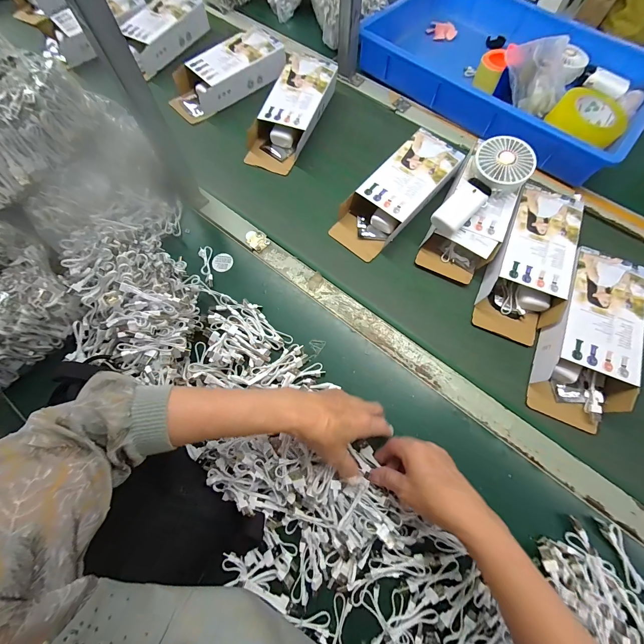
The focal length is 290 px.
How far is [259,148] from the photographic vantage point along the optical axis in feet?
1.919

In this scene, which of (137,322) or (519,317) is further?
(519,317)

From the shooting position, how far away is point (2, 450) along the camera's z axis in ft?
0.720

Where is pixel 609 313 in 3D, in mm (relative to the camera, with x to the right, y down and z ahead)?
(399, -12, 408)

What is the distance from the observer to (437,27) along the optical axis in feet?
2.294

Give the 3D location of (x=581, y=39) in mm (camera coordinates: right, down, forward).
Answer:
(535, -584, 608)

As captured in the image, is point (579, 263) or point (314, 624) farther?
point (579, 263)

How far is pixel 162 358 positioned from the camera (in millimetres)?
395

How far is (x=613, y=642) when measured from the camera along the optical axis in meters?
0.279

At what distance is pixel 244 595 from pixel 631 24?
2.593 m

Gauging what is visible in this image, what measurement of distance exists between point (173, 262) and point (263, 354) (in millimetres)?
216

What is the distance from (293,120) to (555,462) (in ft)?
2.220

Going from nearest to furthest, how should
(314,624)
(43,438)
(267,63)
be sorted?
(43,438) → (314,624) → (267,63)

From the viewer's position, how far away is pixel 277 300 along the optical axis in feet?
1.525

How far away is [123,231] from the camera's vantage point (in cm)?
42.5

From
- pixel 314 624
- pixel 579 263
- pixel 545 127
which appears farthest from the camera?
pixel 545 127

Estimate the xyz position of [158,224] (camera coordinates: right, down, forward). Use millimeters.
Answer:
(-270, -161, 488)

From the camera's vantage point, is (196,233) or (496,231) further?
(196,233)

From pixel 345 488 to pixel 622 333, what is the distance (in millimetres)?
422

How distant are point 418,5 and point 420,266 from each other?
2.247ft

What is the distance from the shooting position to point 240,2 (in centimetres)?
72.4

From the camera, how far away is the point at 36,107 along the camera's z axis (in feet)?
1.257

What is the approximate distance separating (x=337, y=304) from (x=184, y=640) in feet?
1.280
